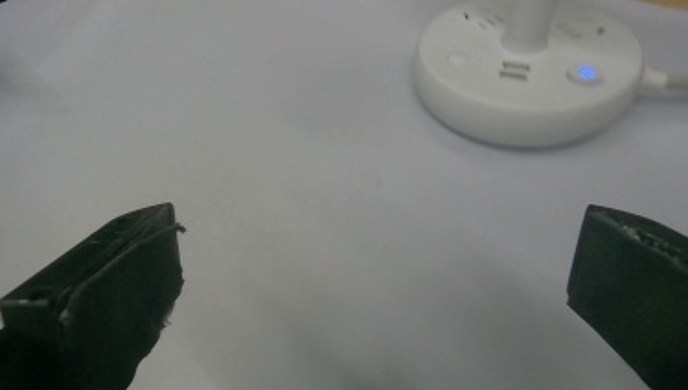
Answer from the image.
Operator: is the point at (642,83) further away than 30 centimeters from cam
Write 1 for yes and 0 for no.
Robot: 0
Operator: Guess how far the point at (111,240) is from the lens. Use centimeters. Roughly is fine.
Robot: ~7 centimeters
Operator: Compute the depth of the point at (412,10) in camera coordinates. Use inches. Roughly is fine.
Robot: ~13 inches
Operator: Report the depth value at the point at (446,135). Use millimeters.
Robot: ~228 millimeters
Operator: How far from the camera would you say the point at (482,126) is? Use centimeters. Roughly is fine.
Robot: ~21 centimeters
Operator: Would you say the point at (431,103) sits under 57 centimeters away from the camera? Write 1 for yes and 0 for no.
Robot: 1
